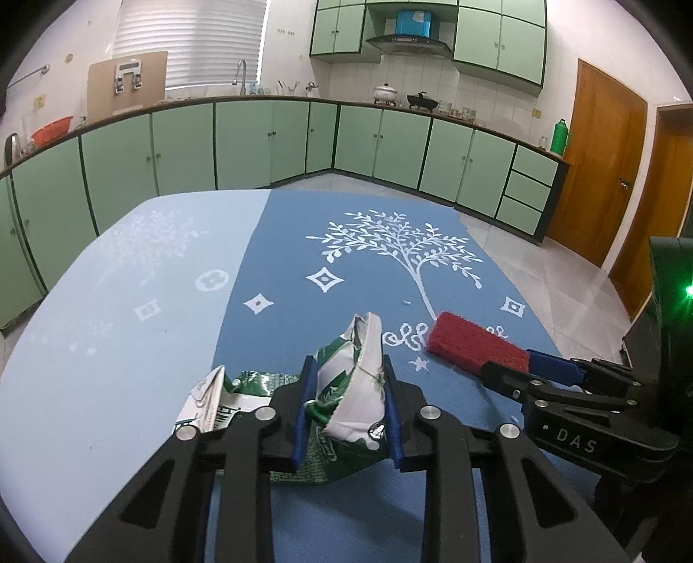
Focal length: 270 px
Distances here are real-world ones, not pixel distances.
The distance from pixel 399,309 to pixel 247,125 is 1862 mm.
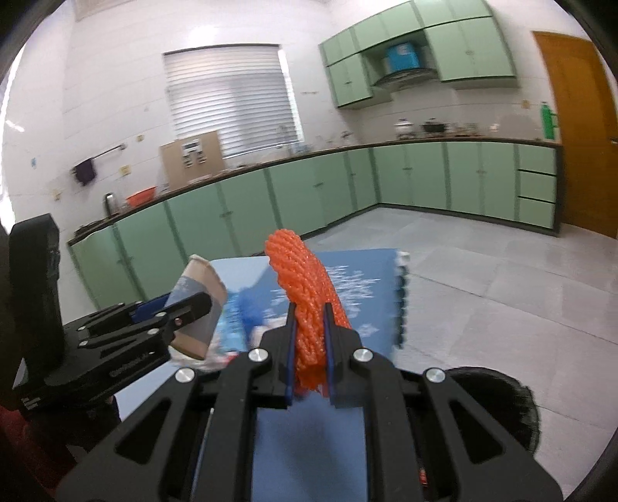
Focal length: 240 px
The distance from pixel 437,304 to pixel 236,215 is 1567 mm.
